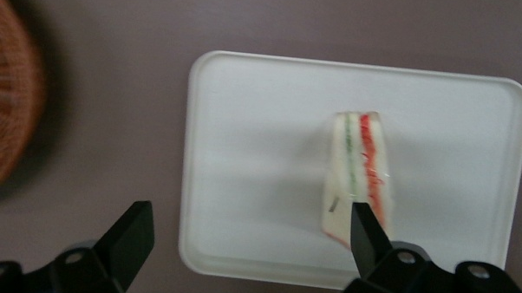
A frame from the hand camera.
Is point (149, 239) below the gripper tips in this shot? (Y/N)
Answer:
Y
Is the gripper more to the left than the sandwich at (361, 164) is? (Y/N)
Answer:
Y
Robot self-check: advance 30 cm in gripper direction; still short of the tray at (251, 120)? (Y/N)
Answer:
N
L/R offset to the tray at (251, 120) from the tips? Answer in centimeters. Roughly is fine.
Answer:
left 2
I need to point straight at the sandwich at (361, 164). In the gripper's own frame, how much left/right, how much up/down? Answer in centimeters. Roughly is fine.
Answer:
right 10, down 5
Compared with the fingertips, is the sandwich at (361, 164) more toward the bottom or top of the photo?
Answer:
top
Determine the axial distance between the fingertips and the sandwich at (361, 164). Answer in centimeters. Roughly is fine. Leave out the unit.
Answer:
20
